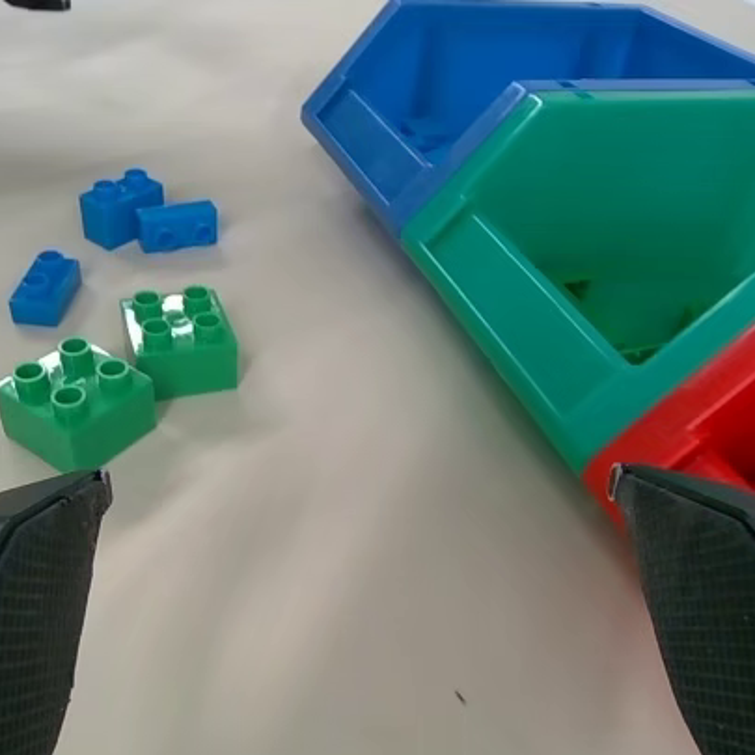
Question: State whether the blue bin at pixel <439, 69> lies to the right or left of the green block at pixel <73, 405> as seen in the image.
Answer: right

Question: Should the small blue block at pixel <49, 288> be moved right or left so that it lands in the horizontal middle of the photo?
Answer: right

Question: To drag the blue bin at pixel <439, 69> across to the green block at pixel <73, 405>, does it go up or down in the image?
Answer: down

